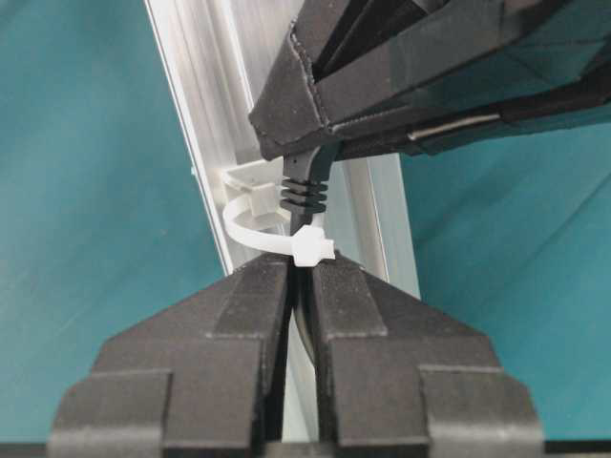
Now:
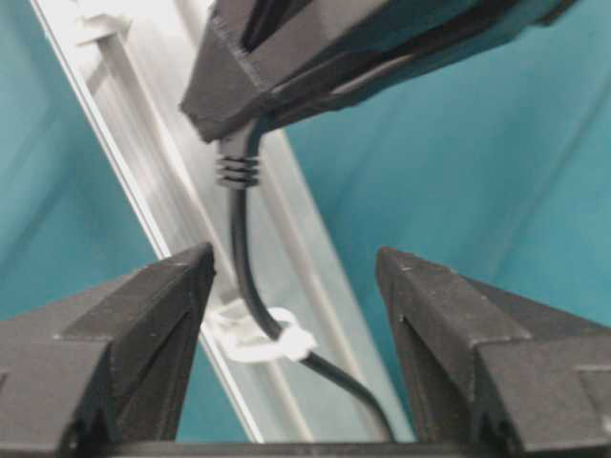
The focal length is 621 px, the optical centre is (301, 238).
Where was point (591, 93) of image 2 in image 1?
out of view
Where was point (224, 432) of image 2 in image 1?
hidden
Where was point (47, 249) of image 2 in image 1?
[25, 41]
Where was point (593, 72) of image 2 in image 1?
out of view
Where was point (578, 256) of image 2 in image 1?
out of view
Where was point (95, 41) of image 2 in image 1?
out of view
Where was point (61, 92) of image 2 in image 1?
out of view
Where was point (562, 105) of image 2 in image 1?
out of view
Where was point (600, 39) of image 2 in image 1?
out of view
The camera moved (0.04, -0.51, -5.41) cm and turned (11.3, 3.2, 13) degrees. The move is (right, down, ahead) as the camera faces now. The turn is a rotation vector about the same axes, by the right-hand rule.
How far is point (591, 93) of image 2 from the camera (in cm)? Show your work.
Same point in image 1: out of view, so can't triangulate
Estimated depth: about 31.8 cm
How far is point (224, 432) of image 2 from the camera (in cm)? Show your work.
Same point in image 1: hidden, so can't triangulate
Estimated depth: about 26.1 cm
